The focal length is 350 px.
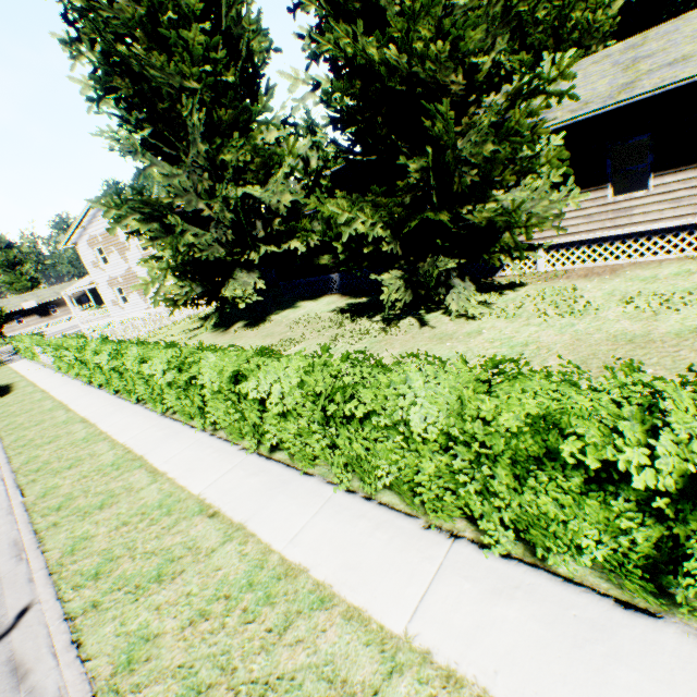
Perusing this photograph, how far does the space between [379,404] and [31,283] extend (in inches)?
3612

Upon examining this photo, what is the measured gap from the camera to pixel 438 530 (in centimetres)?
395

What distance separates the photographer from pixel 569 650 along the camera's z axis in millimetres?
2691

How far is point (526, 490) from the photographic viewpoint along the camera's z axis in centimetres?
297

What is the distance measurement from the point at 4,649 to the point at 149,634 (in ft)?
6.86

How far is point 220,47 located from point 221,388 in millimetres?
15910

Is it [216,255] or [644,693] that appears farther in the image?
[216,255]

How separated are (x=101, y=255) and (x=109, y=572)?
35147 mm

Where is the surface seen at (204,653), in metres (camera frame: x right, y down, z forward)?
(-1.40, 2.97, 3.38)

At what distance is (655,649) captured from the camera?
2.57 m

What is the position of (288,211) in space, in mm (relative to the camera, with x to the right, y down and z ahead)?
(-2905, -6569, 16750)

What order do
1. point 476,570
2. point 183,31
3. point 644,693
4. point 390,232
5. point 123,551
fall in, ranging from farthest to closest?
point 183,31 → point 390,232 → point 123,551 → point 476,570 → point 644,693

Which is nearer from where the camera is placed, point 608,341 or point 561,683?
point 561,683

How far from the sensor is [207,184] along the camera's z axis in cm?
1380

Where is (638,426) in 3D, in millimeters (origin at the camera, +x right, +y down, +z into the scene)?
(2079, 558, 2496)

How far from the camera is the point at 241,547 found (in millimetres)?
4480

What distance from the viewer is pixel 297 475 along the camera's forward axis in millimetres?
5523

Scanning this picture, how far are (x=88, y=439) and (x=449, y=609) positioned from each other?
9819 mm

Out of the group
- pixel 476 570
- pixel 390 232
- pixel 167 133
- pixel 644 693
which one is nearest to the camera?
pixel 644 693

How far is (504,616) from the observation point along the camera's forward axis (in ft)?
9.87

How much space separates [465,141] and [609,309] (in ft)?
17.4

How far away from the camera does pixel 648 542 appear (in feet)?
8.63
